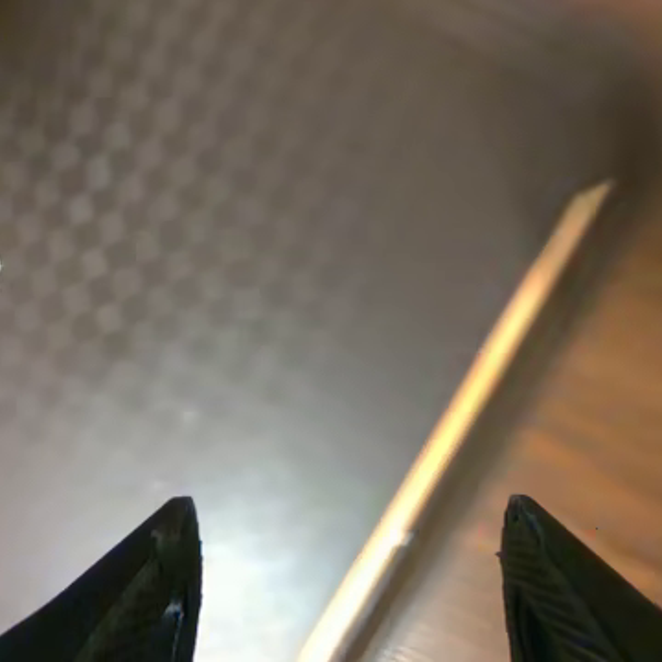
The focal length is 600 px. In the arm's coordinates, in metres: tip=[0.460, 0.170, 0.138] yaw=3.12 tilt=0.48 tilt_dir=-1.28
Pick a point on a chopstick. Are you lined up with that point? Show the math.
Chopstick: at (497, 359)
Going straight down, the gripper lands at: (412, 425)
Error right in the image ≈ 0.033 m
Error up in the image ≈ 0.027 m
Image right, in the arm's axes = (cos(yaw), sin(yaw)) = (cos(3.12), sin(3.12)) = (-1.000, 0.022)
Image up, in the arm's axes = (-sin(yaw), cos(yaw)) = (-0.022, -1.000)
Move = error right × image right + error up × image up = 0.033 × (-1.000, 0.022) + 0.027 × (-0.022, -1.000) = (-0.034, -0.026) m
Target = tip + move = (0.460, 0.170) + (-0.034, -0.026) = (0.426, 0.144) m
Length of the move = √((-0.034)² + (-0.026)²) = 0.043 m
Lined up (within 0.02 m)? 0.043 ≥ 0.02, so no
